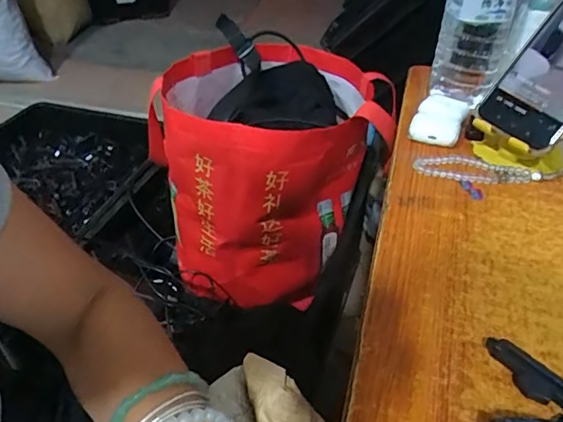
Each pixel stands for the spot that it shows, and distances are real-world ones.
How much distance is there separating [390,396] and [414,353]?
1.42 inches

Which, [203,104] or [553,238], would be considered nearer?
[553,238]

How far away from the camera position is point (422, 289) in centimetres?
35.9

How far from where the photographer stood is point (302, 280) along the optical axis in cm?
72.4

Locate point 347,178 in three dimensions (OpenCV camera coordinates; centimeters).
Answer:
(9.3, -4.6, 69.9)

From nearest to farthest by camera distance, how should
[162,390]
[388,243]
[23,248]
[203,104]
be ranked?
[162,390], [23,248], [388,243], [203,104]

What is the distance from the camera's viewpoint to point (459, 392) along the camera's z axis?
0.294 metres

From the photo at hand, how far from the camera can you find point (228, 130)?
0.560 m

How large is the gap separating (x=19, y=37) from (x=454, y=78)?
1907 millimetres

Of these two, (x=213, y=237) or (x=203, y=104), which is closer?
(x=213, y=237)

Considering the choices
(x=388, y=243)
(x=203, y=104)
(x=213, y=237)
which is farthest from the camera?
(x=203, y=104)

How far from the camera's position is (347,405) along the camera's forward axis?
11.35 inches

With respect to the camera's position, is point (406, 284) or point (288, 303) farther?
point (288, 303)

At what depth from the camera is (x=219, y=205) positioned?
62.1 cm

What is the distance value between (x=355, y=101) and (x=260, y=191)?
9.35 inches

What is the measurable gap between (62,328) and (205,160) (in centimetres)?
34.2

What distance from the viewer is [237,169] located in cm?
58.4

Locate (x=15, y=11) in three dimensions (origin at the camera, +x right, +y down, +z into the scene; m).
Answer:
(-1.027, -0.771, 1.892)

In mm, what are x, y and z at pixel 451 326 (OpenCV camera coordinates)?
(116, 78, 333)

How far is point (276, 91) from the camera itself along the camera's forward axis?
2.542 ft

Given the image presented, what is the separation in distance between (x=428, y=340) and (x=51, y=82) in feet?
7.559

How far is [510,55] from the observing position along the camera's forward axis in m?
0.579

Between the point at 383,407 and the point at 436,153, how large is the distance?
29.5 cm
